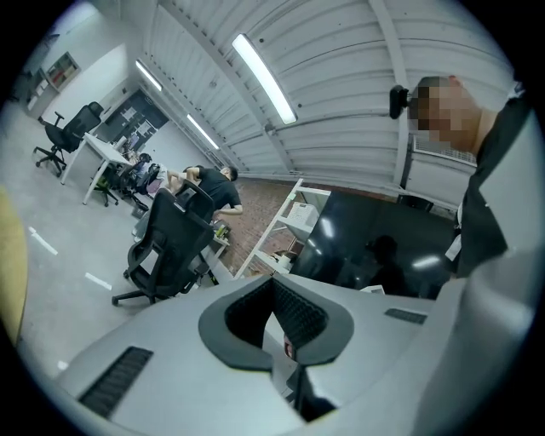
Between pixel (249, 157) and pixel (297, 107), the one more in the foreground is pixel (297, 107).
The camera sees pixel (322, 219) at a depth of three feet.
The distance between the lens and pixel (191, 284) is three feet.
